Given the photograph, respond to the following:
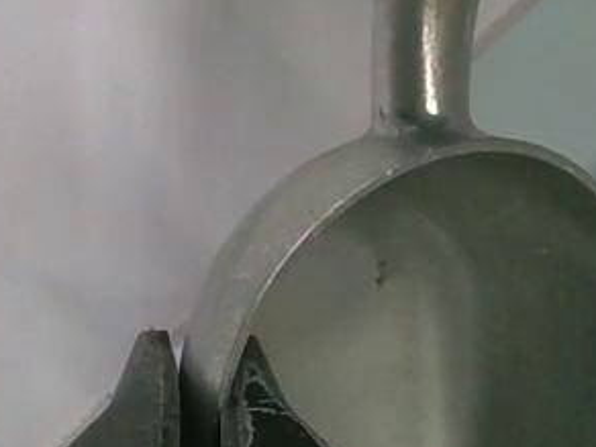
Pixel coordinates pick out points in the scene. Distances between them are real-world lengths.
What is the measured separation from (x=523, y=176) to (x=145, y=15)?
48.7cm

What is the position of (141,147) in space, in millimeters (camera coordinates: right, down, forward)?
(-117, -56, 644)

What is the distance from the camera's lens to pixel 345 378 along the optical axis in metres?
0.160

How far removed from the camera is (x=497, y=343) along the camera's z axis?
164 millimetres

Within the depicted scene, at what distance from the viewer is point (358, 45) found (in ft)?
2.242

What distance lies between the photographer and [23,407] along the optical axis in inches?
28.52

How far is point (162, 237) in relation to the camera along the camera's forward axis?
0.695 m

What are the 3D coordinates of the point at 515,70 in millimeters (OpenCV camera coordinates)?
(164, -117, 690)

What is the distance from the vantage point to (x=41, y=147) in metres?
0.606

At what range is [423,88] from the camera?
0.131m

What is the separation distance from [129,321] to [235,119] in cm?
19.6

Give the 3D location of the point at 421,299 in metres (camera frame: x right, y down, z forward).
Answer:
(0.022, 0.014, 0.162)

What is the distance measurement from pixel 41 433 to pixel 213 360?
685 mm

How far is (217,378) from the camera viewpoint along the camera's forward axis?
11.5 cm

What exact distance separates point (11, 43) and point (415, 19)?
48.3 cm

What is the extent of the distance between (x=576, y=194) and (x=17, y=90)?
0.498m

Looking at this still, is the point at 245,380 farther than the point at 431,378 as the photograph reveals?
No

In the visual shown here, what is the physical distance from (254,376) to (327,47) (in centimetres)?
57.5

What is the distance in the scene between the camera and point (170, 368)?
0.120 m
